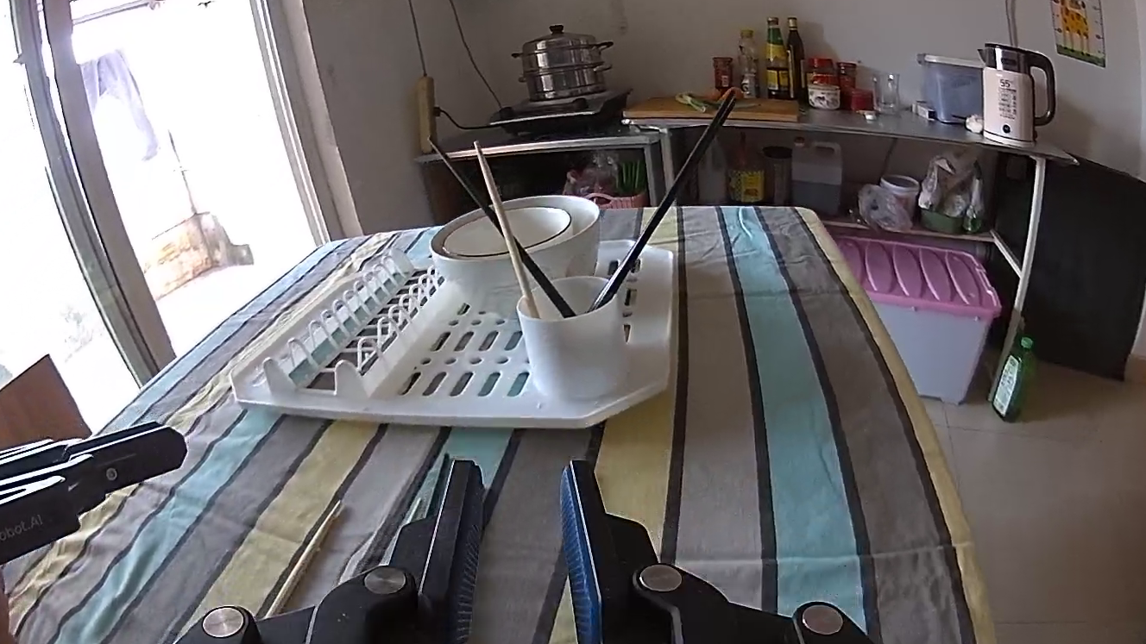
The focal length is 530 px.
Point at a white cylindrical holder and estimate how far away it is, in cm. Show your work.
Position in the image: (575, 355)
Opposite edges: (525, 344), (624, 333)
Size in the image = √((624 - 525)² + (344 - 333)²) = 100 px
Physical size ≈ 6.4 cm
Distance from the camera = focal length · physical size / size in the image = 530 · 6.4 / 100 = 33.9 cm
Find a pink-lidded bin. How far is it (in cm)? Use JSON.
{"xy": [935, 301], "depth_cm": 99.6}
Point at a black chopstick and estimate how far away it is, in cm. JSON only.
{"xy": [546, 285], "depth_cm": 36.7}
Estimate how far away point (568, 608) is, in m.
0.229
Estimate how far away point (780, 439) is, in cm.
29.1
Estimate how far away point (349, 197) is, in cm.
136.1
